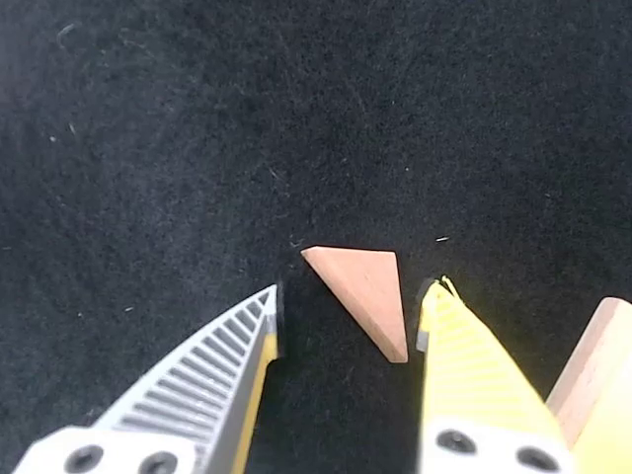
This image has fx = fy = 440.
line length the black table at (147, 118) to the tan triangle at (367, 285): 10.2 cm
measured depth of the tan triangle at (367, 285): 16.0 cm
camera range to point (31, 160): 16.4 cm
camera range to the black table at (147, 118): 16.6 cm
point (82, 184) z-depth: 16.4 cm
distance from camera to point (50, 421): 15.8 cm
